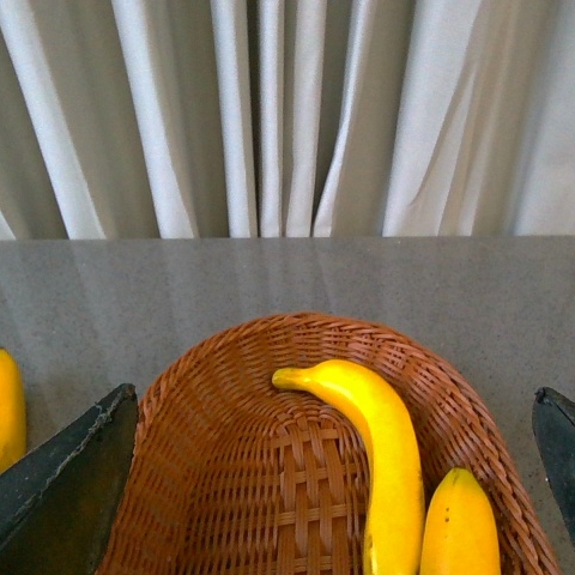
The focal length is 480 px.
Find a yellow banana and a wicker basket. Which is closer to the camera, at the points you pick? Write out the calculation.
Yellow banana: at (459, 545), depth ≈ 22.9 cm
Wicker basket: at (249, 478), depth ≈ 32.5 cm
Depths: 22.9 < 32.5
Closer to the camera: yellow banana
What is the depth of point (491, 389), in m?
0.41
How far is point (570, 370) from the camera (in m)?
0.43
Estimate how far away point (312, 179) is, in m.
0.60
